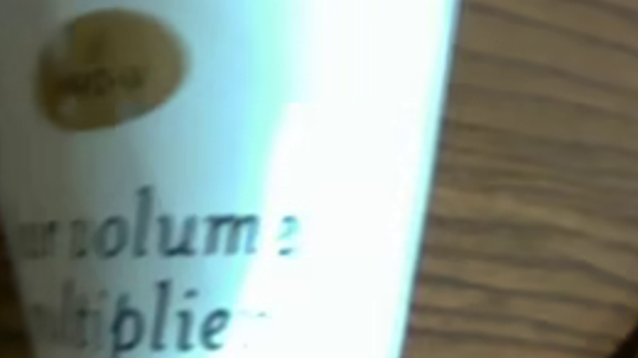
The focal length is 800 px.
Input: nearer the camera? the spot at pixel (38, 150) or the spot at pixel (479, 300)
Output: The spot at pixel (38, 150)
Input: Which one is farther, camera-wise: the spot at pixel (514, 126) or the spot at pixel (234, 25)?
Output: The spot at pixel (514, 126)
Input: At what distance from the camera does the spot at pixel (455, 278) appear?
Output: About 193 mm
